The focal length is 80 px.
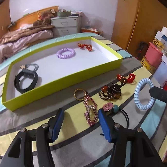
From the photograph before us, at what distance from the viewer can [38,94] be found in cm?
11.5

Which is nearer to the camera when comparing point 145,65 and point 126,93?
point 126,93

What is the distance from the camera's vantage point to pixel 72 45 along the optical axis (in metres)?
0.239

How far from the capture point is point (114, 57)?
0.195 m

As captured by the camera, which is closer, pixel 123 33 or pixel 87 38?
pixel 87 38

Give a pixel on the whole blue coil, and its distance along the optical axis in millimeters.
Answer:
(143, 94), 148 millimeters

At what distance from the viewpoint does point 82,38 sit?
239 mm

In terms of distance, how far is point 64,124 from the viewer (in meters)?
0.107

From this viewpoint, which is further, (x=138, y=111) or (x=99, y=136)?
(x=138, y=111)

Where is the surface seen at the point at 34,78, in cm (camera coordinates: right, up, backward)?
(-9.9, 1.2, -13.6)

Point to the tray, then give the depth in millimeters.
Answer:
[62, 82], 126 millimeters

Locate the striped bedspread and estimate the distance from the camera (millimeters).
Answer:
(18, 123), 92 millimeters

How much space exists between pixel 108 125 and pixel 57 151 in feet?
0.275

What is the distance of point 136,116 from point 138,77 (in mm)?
115

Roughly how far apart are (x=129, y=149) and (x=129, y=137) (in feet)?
0.213

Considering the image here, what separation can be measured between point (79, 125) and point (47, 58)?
193mm

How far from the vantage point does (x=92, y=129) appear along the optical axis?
0.342 ft

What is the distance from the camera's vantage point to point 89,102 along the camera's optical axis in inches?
5.18

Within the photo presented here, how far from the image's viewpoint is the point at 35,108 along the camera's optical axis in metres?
0.116

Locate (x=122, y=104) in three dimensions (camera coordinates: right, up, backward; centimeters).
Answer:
(7.4, -3.9, -13.1)
